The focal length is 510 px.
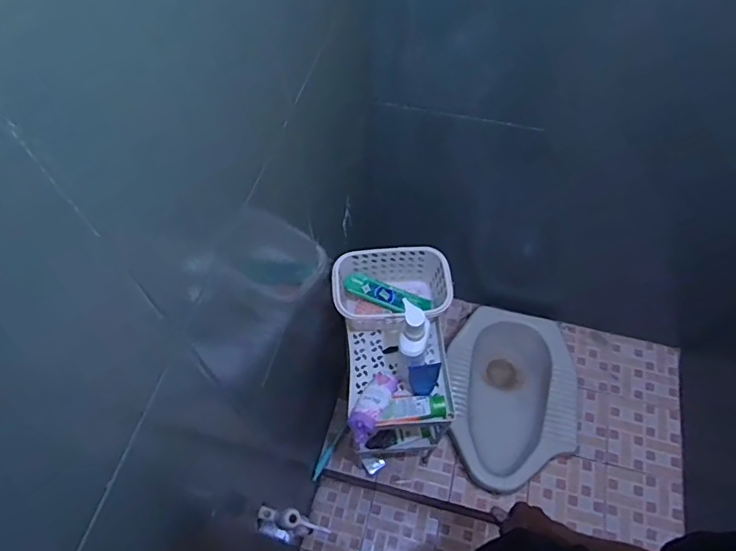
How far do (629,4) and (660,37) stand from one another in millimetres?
100

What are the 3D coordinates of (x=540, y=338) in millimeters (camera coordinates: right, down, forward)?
(527, 191, 1558)

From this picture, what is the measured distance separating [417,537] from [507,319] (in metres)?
0.698

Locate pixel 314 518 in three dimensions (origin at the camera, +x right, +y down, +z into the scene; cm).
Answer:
(-15.9, 72.6, 152.7)

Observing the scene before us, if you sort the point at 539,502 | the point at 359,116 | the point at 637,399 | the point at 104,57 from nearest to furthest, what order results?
the point at 104,57 < the point at 359,116 < the point at 539,502 < the point at 637,399

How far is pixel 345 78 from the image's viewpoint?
40.09 inches

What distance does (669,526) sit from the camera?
53.74 inches

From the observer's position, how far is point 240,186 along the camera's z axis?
3.589 ft

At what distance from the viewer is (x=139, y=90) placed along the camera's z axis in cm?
96.9

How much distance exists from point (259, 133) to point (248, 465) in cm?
91.5

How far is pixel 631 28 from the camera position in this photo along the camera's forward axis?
3.711 ft

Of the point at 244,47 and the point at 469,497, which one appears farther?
the point at 469,497

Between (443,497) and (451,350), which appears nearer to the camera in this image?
(443,497)

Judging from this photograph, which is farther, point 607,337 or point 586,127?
point 607,337

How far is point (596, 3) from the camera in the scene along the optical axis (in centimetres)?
115.0

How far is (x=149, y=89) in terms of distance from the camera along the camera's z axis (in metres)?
0.975

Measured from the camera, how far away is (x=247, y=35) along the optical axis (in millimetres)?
967

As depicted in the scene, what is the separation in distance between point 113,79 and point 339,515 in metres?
1.297

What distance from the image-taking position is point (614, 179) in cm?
148.1

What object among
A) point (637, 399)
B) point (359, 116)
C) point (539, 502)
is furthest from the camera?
point (637, 399)

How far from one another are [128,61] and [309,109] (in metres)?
0.341

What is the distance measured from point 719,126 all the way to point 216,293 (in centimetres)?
118.1

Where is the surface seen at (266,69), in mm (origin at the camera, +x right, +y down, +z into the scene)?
(-198, -403, 1000)
